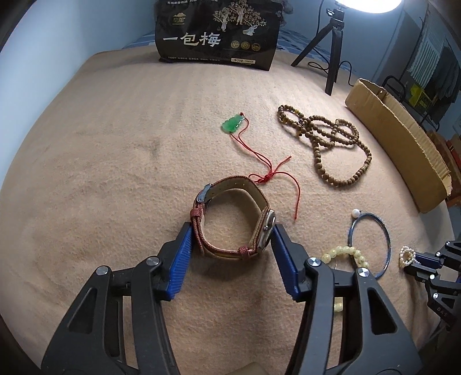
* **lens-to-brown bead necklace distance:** 21.1 cm
